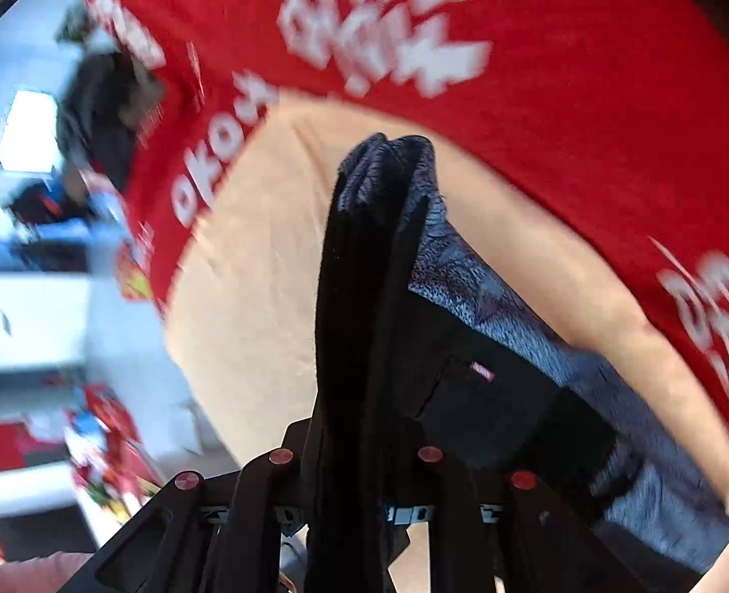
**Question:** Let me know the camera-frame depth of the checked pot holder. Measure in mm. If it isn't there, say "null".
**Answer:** null

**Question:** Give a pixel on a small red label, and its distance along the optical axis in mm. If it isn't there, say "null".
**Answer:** (481, 372), 233 mm

